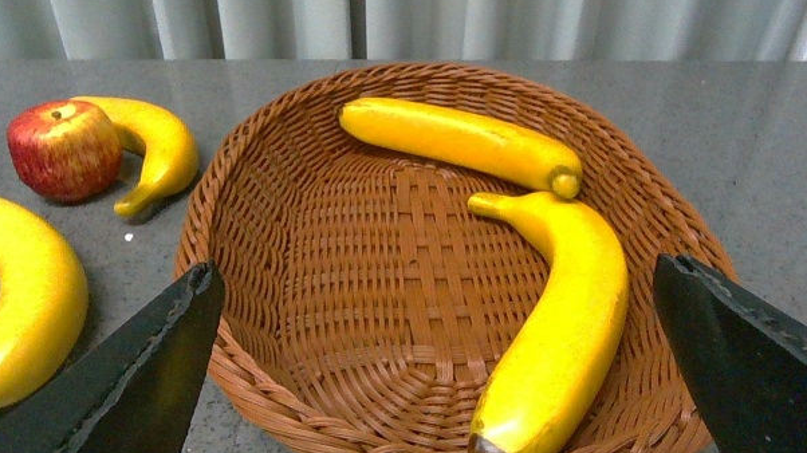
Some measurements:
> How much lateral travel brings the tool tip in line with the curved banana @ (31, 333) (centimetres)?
17.0cm to the left or so.
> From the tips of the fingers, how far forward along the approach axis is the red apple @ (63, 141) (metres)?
Approx. 0.242m.
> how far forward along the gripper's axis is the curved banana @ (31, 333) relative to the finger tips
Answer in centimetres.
Roughly 9.5cm.
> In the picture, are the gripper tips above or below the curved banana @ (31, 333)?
The gripper tips appear above the curved banana @ (31, 333) in the picture.
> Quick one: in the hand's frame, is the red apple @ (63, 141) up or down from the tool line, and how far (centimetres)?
You'd move 10.7cm down.
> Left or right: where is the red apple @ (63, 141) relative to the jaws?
Left, no doubt.
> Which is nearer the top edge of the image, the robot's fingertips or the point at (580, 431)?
The robot's fingertips are nearer the top of the image than the point at (580, 431).
